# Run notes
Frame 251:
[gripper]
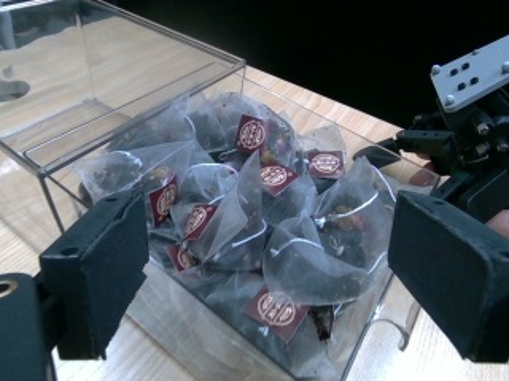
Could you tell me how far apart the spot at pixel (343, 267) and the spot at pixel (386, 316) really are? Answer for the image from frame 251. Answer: Approximately 0.116 m
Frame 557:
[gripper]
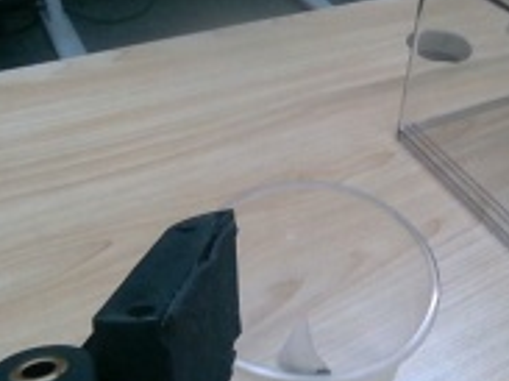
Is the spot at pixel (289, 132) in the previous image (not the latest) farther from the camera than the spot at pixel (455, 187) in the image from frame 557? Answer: No
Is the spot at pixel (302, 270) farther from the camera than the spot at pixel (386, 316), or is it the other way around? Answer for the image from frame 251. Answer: The spot at pixel (386, 316)
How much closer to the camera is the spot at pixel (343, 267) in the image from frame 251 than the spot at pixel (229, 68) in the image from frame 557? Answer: 0.260 m
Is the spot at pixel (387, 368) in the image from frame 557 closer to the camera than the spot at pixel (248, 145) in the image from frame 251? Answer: Yes
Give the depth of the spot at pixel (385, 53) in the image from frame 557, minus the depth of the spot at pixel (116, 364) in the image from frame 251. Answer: 0.238 m
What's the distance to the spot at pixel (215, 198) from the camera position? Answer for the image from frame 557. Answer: Approximately 0.317 m
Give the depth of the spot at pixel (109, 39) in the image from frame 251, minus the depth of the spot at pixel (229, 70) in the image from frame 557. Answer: -0.112 m
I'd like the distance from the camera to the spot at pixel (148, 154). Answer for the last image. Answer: Approximately 0.345 m
